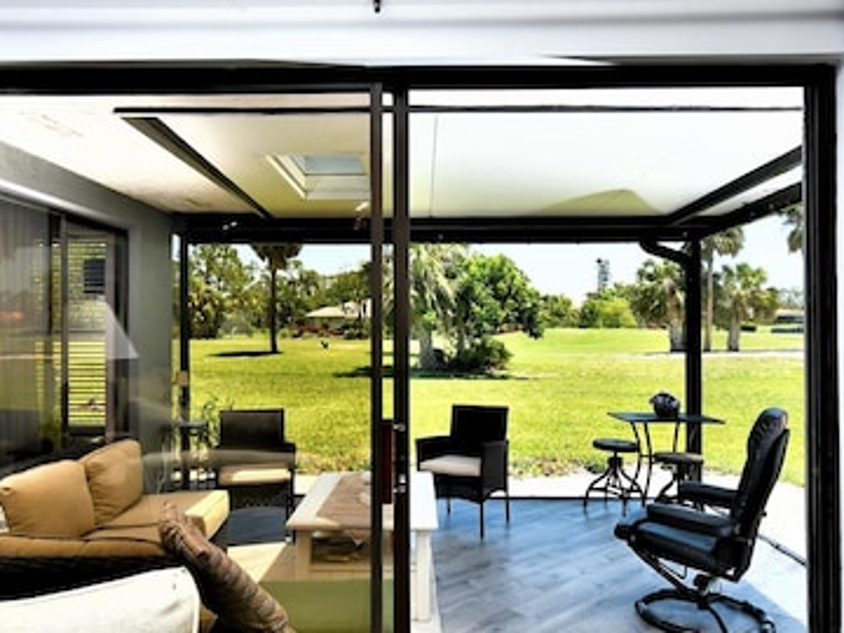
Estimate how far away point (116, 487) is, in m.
2.057
